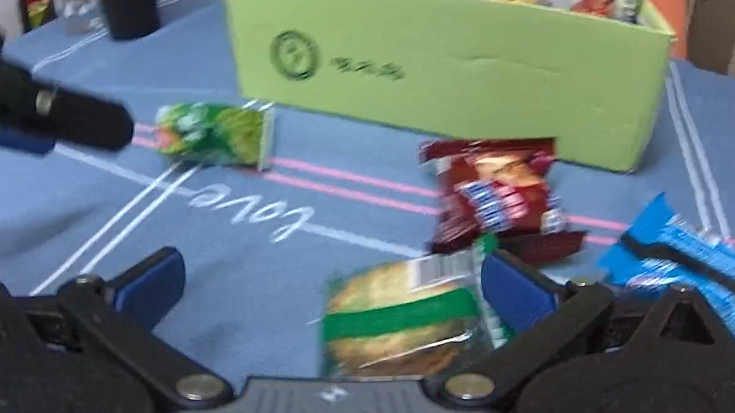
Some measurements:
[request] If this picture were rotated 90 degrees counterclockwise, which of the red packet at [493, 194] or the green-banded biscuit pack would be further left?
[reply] the red packet
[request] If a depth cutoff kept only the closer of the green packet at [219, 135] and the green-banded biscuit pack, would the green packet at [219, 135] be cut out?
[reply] yes
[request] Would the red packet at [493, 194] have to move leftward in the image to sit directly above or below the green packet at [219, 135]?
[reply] yes
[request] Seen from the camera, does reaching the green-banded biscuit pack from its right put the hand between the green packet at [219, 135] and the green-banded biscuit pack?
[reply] no
